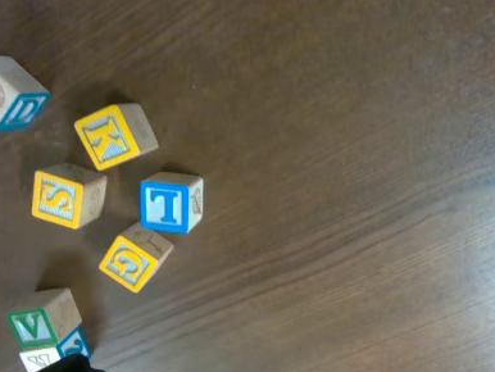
Width-wise, the blue block @ (163, 196) comes in at 3.0 cm.
The blue block @ (163, 196) lies at roughly 25.2 cm from the camera.
Looking through the camera, the cube @ (68, 186) is about 25.3 cm away.
